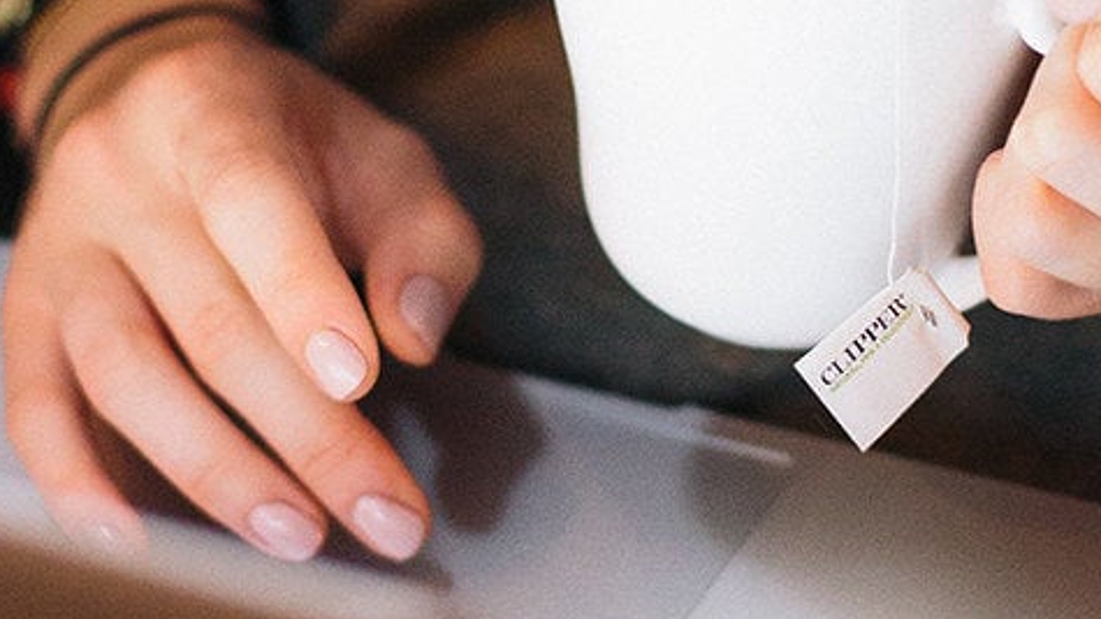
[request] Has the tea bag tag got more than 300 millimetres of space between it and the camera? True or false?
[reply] True.
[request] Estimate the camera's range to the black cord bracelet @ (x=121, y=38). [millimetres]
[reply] 716 millimetres.
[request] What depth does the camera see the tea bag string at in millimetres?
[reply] 521 millimetres.
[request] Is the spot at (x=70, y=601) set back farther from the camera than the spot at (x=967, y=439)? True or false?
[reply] False.
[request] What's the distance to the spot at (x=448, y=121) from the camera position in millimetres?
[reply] 704 millimetres.
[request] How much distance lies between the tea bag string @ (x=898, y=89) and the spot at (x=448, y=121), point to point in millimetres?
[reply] 199 millimetres.
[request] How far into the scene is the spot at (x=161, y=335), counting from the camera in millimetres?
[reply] 642 millimetres.
